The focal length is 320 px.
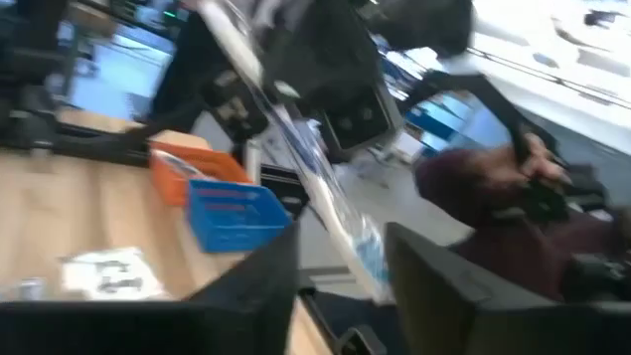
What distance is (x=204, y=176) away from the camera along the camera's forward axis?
1.838 ft

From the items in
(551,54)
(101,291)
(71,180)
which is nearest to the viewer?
(101,291)

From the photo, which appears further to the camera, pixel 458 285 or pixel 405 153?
pixel 405 153

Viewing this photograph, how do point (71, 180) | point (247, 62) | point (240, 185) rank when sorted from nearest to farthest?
1. point (247, 62)
2. point (71, 180)
3. point (240, 185)

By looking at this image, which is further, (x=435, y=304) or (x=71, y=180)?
(x=71, y=180)

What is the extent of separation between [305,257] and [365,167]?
2499 millimetres

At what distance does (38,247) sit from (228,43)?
34.9 cm

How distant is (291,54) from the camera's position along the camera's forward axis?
15.7cm

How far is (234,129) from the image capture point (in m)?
0.256

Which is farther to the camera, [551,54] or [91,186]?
[551,54]

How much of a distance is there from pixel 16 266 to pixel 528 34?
5.180 meters

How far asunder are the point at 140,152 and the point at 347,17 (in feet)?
1.649

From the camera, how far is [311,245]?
227.9cm

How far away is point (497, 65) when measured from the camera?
4328 mm

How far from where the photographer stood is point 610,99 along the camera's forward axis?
3749 mm

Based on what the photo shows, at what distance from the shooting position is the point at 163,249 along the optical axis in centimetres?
42.5

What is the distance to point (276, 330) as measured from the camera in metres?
0.071

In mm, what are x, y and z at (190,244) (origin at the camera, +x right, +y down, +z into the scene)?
(-178, 95, 457)

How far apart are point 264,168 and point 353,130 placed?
55.5 cm

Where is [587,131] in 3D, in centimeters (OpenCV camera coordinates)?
(335.8, -56.4, 390.7)

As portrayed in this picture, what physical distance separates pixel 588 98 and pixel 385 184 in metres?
2.655

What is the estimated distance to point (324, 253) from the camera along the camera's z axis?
227.6 centimetres

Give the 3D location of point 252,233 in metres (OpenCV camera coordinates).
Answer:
(-0.092, 0.082, 0.476)
